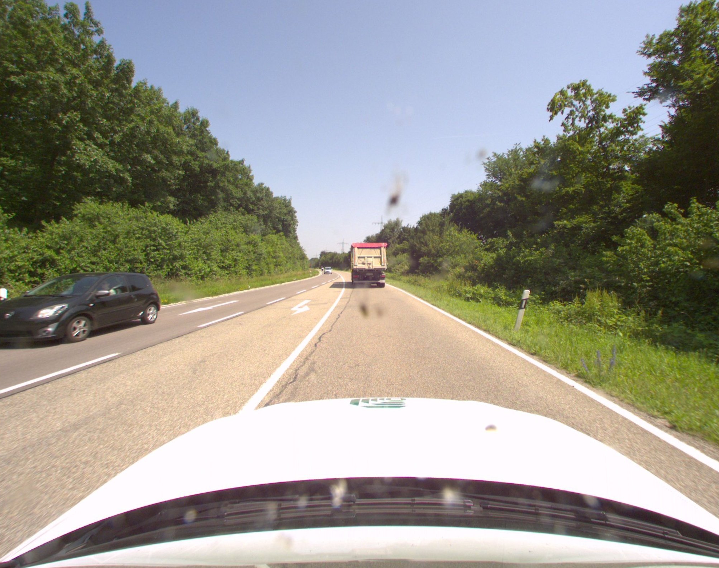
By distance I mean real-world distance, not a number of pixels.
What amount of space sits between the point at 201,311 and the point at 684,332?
13.5 m

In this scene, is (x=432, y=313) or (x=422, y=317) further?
(x=432, y=313)

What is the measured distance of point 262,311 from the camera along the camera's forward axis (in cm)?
1234

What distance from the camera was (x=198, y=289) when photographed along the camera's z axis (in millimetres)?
22847

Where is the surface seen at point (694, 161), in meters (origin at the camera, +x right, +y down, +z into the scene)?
(12.75, -4.62, 12.47)

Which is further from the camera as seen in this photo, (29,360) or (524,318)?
(524,318)

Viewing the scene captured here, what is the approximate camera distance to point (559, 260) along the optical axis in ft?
45.5

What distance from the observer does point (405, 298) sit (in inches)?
673

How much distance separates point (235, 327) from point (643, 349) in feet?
28.5

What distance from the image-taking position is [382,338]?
7545 millimetres

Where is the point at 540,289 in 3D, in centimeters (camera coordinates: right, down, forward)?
(833, 24, 1564)

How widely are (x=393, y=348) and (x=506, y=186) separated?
22192 millimetres

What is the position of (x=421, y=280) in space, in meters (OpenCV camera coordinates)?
(5.20, -0.29, 28.83)

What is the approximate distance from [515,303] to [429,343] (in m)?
7.46

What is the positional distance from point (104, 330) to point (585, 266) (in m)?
15.0

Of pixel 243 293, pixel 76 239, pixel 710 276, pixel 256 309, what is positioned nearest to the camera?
pixel 710 276

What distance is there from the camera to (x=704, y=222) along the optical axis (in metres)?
8.37

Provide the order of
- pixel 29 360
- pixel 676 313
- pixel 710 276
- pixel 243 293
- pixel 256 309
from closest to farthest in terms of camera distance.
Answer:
pixel 29 360
pixel 710 276
pixel 676 313
pixel 256 309
pixel 243 293

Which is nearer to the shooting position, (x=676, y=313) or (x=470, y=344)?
(x=470, y=344)

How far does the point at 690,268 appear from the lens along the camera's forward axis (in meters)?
7.99

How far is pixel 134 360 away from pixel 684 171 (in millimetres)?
21150

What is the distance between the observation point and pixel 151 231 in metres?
21.4

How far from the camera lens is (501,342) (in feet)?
22.8
